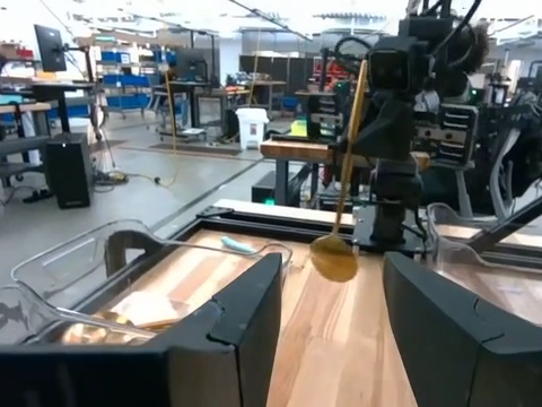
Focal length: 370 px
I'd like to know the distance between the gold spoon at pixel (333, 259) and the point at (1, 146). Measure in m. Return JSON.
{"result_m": 3.88}
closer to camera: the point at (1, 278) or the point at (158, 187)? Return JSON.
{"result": "point at (1, 278)"}
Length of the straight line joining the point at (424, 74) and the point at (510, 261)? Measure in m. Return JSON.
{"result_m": 0.38}
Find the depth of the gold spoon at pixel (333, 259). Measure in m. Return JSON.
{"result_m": 0.35}
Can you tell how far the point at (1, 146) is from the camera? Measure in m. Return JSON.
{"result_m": 3.36}
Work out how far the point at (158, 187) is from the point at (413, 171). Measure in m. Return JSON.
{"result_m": 3.58}
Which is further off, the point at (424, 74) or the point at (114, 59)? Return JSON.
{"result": "point at (114, 59)"}
